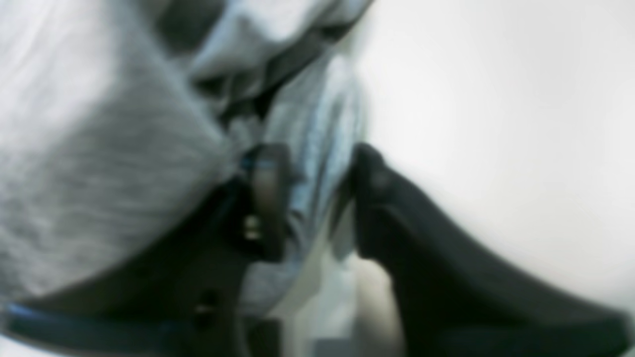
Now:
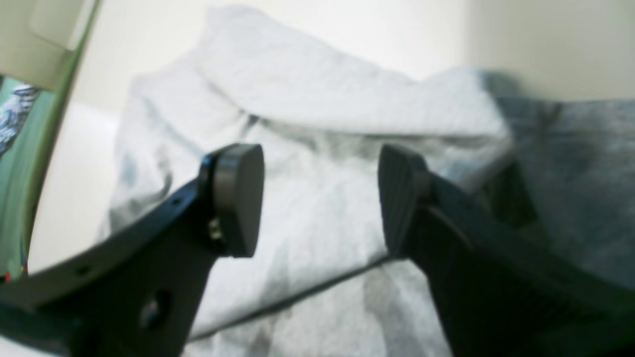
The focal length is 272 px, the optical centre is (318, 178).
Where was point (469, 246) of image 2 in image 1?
on the gripper
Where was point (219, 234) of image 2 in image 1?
on the gripper
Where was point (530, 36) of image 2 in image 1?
out of view
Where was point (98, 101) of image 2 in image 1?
out of view
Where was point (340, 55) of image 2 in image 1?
out of view
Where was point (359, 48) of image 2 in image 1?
out of view
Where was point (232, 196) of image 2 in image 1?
on the gripper
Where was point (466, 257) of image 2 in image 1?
on the gripper
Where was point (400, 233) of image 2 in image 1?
on the gripper
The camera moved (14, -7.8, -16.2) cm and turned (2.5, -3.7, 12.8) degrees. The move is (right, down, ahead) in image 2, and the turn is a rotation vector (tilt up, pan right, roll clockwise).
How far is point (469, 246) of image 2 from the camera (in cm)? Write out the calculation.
Match in image 1: it moves with the camera, so can't triangulate
Depth by eye ≈ 6.2 cm
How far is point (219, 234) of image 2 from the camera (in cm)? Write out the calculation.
Match in image 1: it moves with the camera, so can't triangulate
Depth by eye ≈ 8.8 cm
